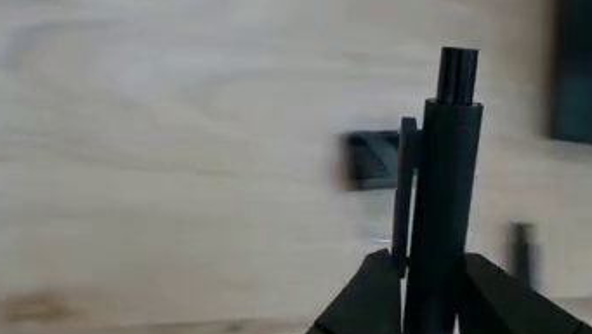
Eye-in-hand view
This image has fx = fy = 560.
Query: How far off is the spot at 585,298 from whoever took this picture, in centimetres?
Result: Looks like 24.4 centimetres.
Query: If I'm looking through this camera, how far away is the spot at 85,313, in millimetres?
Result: That's 172 millimetres.
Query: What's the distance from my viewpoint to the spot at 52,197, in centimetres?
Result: Looks like 16.9 centimetres.
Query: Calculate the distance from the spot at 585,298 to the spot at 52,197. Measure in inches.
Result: The distance is about 8.7 inches.
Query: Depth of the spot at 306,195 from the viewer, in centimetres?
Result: Around 19.6 centimetres.
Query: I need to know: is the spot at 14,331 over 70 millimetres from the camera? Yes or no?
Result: Yes
